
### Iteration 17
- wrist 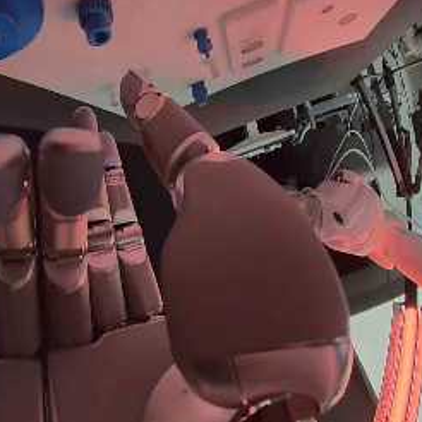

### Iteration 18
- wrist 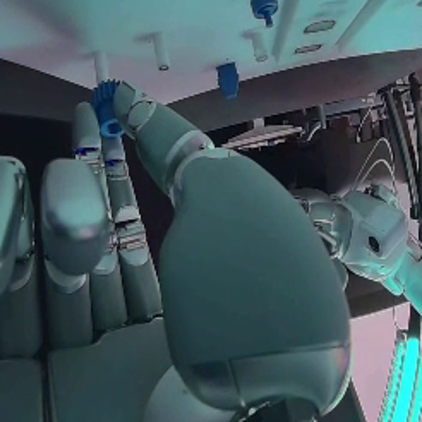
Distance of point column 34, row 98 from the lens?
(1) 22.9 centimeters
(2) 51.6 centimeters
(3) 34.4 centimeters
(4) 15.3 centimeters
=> (4)
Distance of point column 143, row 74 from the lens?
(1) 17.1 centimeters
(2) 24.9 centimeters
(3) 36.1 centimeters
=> (1)
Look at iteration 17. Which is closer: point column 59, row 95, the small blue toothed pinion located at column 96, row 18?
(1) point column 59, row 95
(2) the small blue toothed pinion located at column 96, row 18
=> (2)
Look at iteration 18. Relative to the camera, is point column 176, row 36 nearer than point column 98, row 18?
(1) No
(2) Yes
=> (1)
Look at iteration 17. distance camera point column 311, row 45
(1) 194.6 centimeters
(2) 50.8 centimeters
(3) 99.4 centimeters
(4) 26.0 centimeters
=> (4)
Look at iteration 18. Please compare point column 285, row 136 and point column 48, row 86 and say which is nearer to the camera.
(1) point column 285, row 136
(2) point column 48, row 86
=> (2)
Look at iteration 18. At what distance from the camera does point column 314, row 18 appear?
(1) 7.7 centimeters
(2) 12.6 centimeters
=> (2)
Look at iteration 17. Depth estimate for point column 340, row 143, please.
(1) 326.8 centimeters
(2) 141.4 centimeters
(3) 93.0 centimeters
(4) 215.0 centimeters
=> (2)
